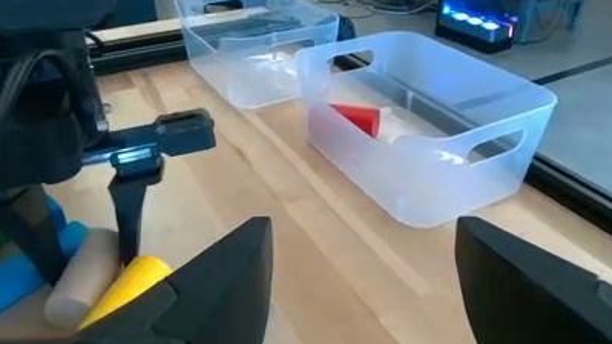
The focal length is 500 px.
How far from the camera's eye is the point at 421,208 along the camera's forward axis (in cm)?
36.3

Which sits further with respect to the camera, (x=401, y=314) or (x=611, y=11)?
(x=611, y=11)

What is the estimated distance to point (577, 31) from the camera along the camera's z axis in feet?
11.837

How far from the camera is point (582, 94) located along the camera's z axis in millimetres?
2699

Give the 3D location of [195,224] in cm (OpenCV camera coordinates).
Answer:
(-8.4, 4.0, 38.0)

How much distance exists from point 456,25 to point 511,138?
3347 mm

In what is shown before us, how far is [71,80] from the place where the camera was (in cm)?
23.9

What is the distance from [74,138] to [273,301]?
153 millimetres

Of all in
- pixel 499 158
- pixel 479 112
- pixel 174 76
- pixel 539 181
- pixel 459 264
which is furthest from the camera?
pixel 174 76

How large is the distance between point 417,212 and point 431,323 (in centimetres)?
9.0

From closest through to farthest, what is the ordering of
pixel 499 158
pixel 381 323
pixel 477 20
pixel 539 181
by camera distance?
pixel 381 323 → pixel 499 158 → pixel 539 181 → pixel 477 20

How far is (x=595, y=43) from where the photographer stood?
3.375 meters

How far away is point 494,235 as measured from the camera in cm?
9.5

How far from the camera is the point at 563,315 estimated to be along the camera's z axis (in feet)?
0.225

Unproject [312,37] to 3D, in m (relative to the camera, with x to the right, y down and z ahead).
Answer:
(0.007, -0.146, 0.538)

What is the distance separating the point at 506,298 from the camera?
3.29 inches

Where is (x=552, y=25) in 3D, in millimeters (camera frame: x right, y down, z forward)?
(1803, -1069, 3561)

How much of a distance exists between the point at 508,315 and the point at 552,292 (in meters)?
0.013

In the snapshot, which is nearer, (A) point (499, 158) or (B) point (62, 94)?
(B) point (62, 94)

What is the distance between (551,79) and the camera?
113.16 inches

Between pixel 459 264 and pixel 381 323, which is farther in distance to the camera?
pixel 381 323

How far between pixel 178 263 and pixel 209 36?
16.77 inches

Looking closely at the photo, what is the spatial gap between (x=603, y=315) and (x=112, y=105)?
561 millimetres
